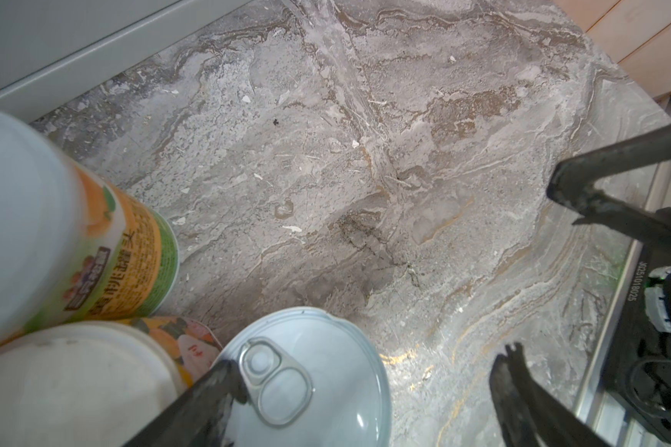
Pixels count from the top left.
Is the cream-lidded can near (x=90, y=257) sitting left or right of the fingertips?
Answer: Left
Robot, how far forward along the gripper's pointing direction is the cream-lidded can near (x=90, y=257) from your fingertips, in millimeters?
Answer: ~14 millimeters
